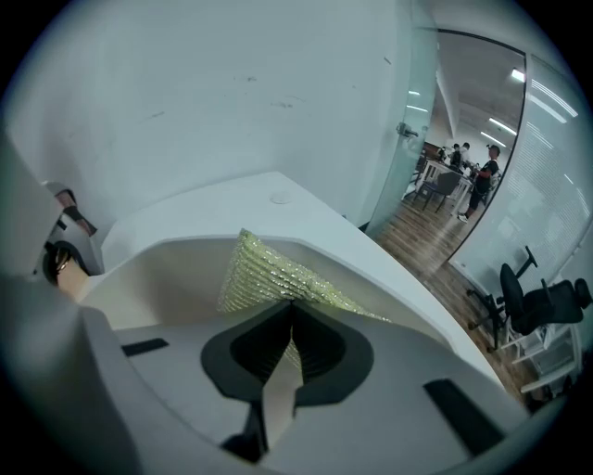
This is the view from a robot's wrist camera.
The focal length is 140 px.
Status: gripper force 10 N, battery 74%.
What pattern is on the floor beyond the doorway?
Wood-grain planks

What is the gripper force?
10 N

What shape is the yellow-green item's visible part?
Roughly triangular

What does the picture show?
A fisheye view from a gripper with dark jaws in front of a shiny yellow-green item in a white bin, with an open glass door leading to an office where people are visible.

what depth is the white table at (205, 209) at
30.6 cm.

